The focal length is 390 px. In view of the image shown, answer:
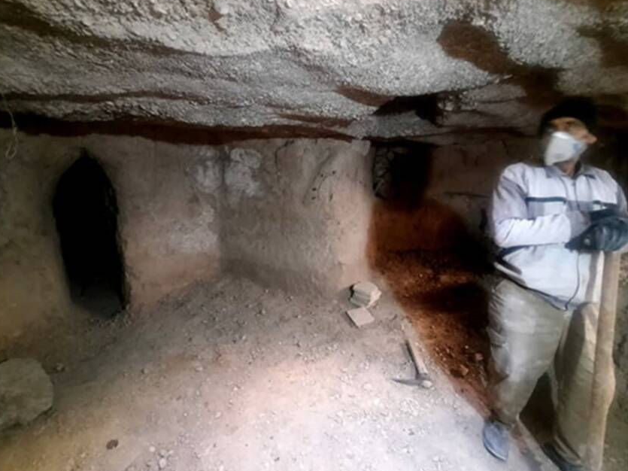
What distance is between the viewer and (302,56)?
4.67ft

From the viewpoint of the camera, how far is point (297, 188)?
3036mm

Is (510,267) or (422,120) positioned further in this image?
(422,120)

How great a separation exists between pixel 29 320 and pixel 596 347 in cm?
333

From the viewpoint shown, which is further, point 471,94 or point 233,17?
point 471,94

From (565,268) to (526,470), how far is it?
985 mm

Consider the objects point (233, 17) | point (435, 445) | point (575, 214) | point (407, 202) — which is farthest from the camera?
point (407, 202)

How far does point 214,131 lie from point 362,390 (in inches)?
85.9

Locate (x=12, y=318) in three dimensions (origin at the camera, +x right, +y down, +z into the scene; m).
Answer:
(-2.02, 0.56, 2.58)

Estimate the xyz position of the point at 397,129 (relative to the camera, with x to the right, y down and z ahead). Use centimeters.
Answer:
(64, -82, 303)

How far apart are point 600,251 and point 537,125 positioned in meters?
1.54

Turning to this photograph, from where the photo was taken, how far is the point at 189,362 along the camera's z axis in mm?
2545

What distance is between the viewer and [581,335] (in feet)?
5.89

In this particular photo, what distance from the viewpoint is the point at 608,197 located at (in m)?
1.72

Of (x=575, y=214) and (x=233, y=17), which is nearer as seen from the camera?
(x=233, y=17)

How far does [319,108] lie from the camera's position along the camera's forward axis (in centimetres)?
212

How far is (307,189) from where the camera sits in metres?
3.03

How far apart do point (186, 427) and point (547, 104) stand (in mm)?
2720

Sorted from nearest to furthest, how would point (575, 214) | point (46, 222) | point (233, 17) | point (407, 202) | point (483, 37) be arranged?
point (233, 17), point (483, 37), point (575, 214), point (46, 222), point (407, 202)

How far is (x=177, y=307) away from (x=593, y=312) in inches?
106

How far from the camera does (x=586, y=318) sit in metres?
1.78

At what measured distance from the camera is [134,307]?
122 inches

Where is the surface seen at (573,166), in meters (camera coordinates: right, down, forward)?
(1.15, -0.31, 1.76)
